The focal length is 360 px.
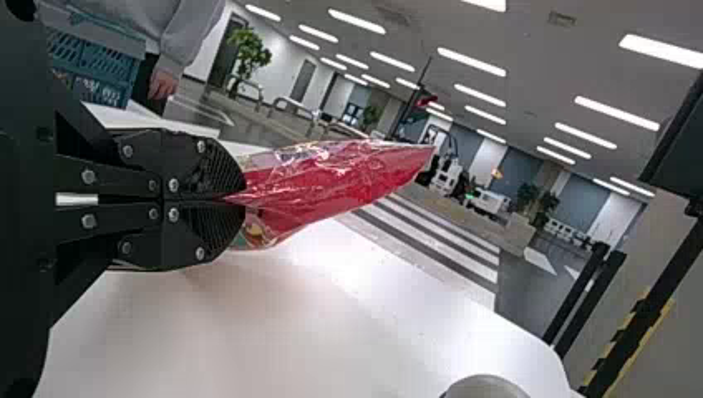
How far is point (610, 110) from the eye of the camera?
5.374m

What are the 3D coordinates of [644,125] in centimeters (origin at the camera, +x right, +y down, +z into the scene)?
(426.4, -107.5, 530.3)

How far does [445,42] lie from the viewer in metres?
5.893

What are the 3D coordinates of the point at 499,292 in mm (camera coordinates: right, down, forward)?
(1412, 944, 3552)

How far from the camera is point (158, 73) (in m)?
1.277

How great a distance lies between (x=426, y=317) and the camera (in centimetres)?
45.8

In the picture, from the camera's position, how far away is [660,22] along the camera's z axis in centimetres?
288.1

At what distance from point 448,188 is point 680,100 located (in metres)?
5.259

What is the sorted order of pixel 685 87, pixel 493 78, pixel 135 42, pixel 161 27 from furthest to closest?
pixel 493 78, pixel 685 87, pixel 161 27, pixel 135 42

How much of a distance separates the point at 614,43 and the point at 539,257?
4485 millimetres

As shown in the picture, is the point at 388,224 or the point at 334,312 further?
the point at 388,224

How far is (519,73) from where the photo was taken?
223.14 inches

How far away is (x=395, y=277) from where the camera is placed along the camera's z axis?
541 millimetres

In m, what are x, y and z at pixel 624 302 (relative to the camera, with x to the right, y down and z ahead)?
(1.526, 0.602, 2.039)

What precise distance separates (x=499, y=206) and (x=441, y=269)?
569.0 cm

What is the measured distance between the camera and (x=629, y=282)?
2126 millimetres

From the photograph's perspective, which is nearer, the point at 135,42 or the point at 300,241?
the point at 300,241

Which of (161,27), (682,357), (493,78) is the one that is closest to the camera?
(161,27)

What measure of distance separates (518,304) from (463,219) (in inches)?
139.04

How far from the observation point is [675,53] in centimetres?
325.8

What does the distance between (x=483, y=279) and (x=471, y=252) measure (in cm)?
101.4

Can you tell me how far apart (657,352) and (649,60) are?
314.6cm

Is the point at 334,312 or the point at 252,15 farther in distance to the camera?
the point at 252,15
